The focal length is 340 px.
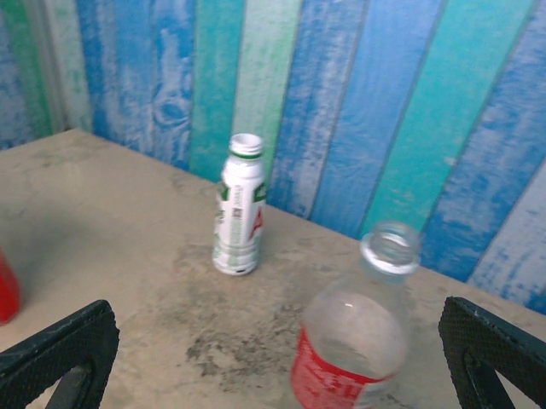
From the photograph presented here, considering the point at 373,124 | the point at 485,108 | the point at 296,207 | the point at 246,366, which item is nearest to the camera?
the point at 246,366

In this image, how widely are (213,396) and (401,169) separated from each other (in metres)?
0.409

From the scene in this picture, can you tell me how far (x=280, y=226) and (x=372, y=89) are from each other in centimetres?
27.0

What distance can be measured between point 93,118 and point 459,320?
878mm

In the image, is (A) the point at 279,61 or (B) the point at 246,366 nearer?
(B) the point at 246,366

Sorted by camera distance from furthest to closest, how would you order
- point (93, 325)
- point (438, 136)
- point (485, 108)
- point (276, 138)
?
point (276, 138) → point (438, 136) → point (485, 108) → point (93, 325)

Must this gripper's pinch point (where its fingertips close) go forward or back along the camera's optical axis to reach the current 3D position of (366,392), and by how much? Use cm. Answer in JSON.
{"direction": "forward", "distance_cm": 11.5}

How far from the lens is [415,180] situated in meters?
0.524

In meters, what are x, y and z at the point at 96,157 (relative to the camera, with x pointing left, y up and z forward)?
(0.372, 0.096, 0.701)

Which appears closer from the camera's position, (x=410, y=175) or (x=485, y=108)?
(x=485, y=108)

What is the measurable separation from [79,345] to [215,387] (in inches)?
12.41

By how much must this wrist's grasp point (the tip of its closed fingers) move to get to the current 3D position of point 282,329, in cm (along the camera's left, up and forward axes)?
(-1.1, -12.7, 32.4)

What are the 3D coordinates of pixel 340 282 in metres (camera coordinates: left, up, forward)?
(-0.045, -0.053, 0.223)

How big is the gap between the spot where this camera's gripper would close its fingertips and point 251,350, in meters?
0.328

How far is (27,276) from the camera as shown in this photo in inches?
16.93

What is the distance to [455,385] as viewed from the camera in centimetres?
8.7

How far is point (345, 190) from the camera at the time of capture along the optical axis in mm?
585

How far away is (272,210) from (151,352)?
0.330m

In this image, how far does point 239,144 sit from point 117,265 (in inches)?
9.87

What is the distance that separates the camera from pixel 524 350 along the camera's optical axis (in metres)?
0.064

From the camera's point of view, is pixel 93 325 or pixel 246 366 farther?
pixel 246 366

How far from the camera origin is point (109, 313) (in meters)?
0.092

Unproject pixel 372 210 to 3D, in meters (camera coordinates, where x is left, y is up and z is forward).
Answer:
(-0.172, -0.014, 0.578)

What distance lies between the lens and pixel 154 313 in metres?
0.413

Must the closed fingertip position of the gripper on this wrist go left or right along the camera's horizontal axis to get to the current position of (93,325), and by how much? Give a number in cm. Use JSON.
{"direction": "left", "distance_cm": 4.7}

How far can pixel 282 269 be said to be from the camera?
506 mm

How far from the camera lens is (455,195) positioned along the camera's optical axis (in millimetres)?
507
